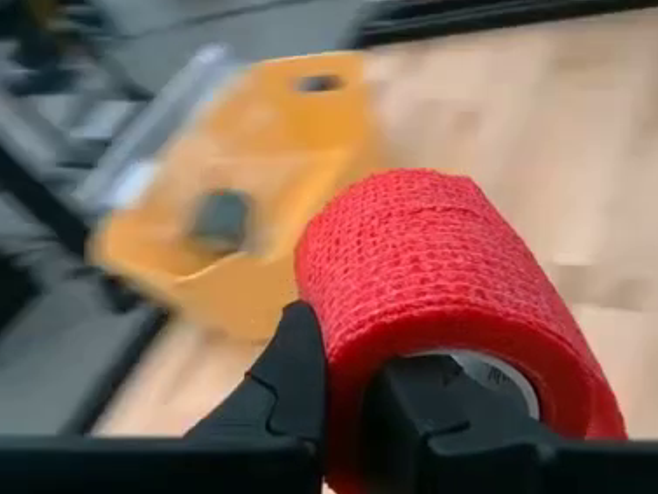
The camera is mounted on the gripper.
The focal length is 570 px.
Question: Say which is nearer to the lens: point [14, 266] or point [116, 253].
Answer: Of point [14, 266] and point [116, 253], the shallower in depth is point [116, 253].

Question: Which is nearer to the camera, would you say: point [405, 440] or point [505, 53]?
Answer: Point [405, 440] and point [505, 53] differ in depth, and the closer of them is point [405, 440].

Question: Given point [449, 41] and point [13, 309], return the one farther from the camera.
Answer: In this photo, of point [449, 41] and point [13, 309], the more distant one is point [13, 309].

Question: the depth at point [65, 229]? In m, please. Round it.
Answer: In this image, the depth of point [65, 229] is roughly 1.91 metres.

Question: How far would I have to move to get from point [116, 253] to point [65, 229] in a straight line? In m, please. Round it.
Answer: Point [65, 229] lies at a distance from point [116, 253] of about 1.58 metres.

